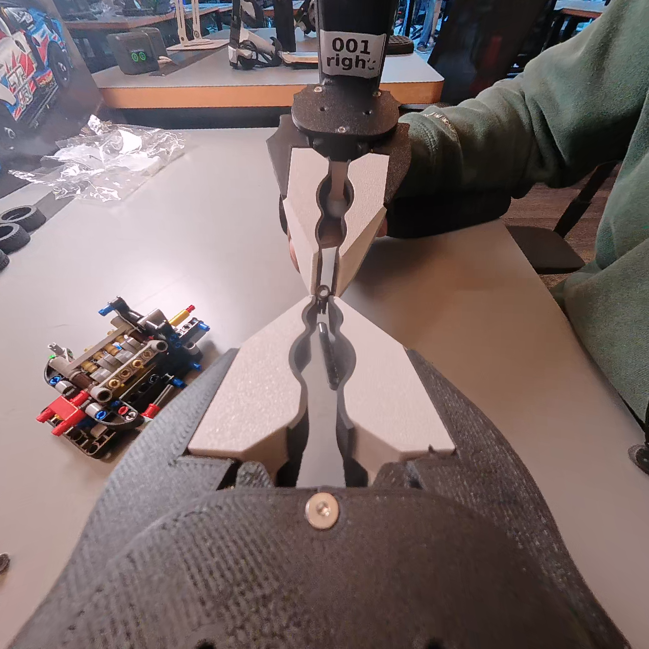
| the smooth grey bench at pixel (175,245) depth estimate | 0.309 metres |
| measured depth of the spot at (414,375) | 0.085 metres |
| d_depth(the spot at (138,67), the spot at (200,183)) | 0.189 metres |
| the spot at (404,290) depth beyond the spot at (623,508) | 0.109 metres |
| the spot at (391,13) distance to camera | 0.150 metres |
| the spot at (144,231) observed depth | 0.330 metres |
